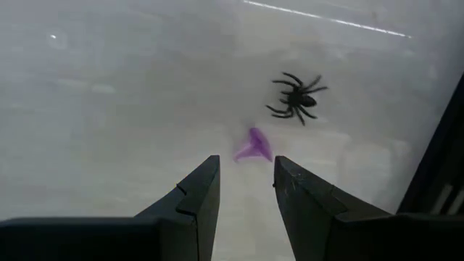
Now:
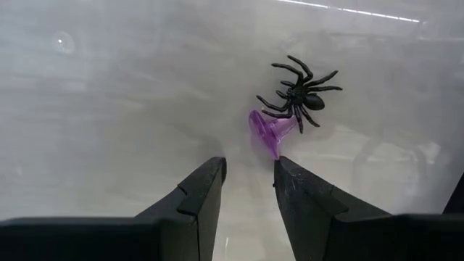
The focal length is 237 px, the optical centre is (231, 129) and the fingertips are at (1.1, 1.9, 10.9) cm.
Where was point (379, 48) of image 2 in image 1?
[365, 59]
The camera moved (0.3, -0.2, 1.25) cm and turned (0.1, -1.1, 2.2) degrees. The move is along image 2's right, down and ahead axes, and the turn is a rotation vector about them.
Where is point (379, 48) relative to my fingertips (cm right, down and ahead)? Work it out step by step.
Same point in image 1: (365, 59)
Lens distortion: small
Corrected for the turn = (365, 59) rotated by (-0.1, 1.1, -2.2) degrees = (368, 53)
Disparity in x = 368 - 379 = -11 px
Pixels from centre = 368 - 231 = 137 px
Depth = (focal length * move right - pixels from centre * move ahead) / disparity = (237 * 0.3 - 137 * 1.25) / (-11) = (71.1 - 171.25) / (-11) = -100.15 / (-11) = 9.1 cm
Right of the camera ≈ 5.8 cm
Down from the camera ≈ -3.2 cm
Offset = (right, down, depth) - fingertips = (5.8, -3.2, 9.1) - (1.1, 1.9, 10.9) = (4.7, -5.1, -1.8) cm
Between the fingers? no
